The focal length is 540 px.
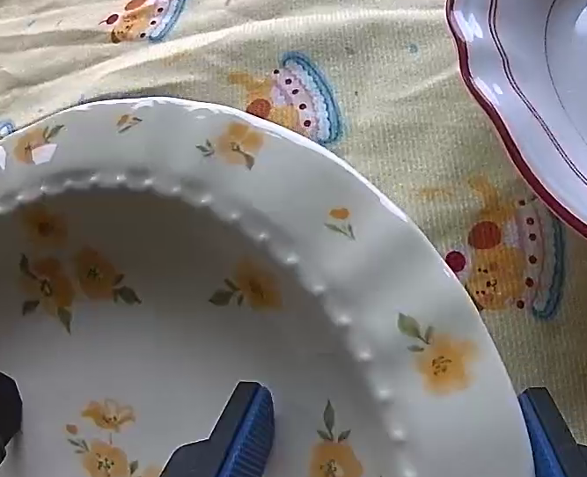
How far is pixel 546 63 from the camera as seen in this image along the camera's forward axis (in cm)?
14.7

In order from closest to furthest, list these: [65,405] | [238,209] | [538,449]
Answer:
1. [538,449]
2. [238,209]
3. [65,405]

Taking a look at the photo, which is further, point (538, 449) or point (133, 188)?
point (133, 188)

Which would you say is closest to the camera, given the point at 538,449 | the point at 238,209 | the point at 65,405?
the point at 538,449

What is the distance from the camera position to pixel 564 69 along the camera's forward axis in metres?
0.149

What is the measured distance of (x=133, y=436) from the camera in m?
0.136

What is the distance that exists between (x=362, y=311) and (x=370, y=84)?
0.286 ft

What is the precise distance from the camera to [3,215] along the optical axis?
0.461 ft

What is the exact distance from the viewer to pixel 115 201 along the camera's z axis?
135mm

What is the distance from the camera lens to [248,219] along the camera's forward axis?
0.120 metres

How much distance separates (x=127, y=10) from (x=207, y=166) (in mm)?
117

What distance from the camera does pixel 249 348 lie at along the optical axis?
12.9cm

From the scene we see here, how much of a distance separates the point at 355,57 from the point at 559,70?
0.066m

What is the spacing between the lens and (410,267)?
109 millimetres

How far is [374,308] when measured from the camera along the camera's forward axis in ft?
0.353

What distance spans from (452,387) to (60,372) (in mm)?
111

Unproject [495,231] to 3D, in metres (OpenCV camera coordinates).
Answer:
(0.056, -0.002, 0.144)

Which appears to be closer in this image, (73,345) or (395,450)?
(395,450)

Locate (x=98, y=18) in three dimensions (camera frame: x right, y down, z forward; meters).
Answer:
(-0.084, -0.091, 0.203)

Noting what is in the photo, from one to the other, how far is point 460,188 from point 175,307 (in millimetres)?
86

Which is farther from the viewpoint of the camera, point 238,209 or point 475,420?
point 238,209

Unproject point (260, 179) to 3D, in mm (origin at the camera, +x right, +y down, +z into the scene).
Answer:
(-8, -13, 122)

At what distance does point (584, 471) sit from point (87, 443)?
126 mm
